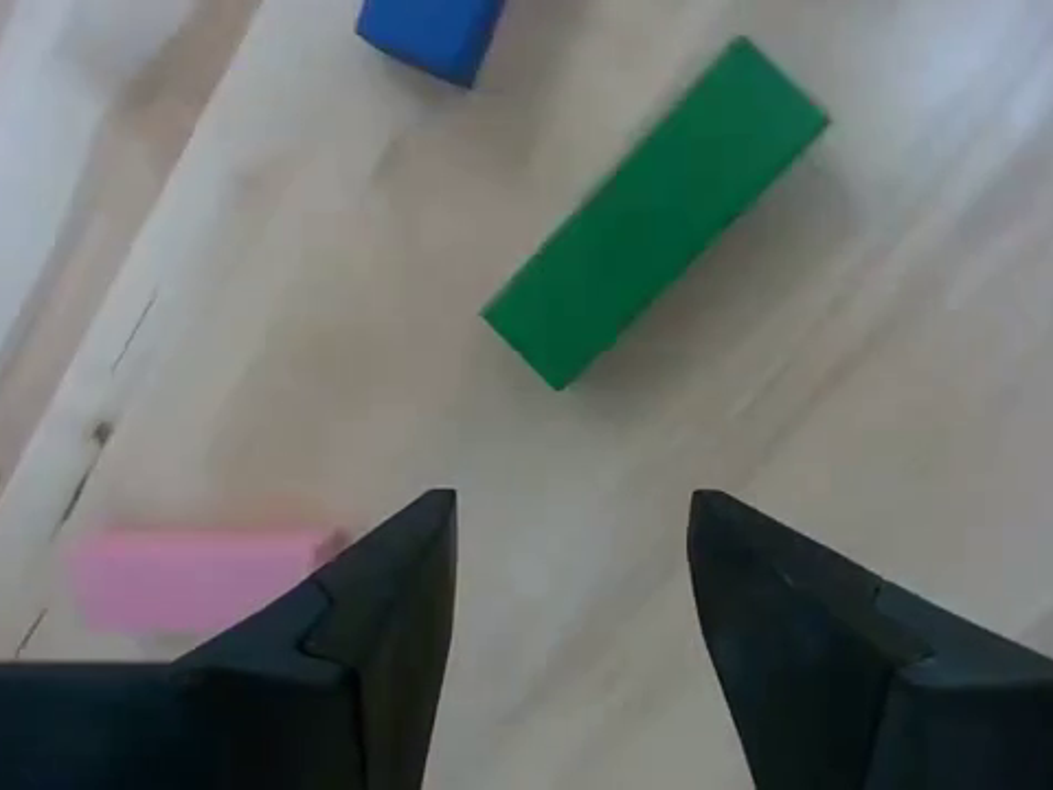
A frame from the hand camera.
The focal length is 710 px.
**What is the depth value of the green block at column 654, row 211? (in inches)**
5.7 in

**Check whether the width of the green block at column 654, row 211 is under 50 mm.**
Yes

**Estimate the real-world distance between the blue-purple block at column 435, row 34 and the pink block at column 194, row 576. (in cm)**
15.9 cm

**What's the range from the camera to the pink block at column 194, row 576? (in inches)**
8.1 in

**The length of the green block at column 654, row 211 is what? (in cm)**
7.6 cm

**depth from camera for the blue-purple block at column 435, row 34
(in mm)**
151 mm

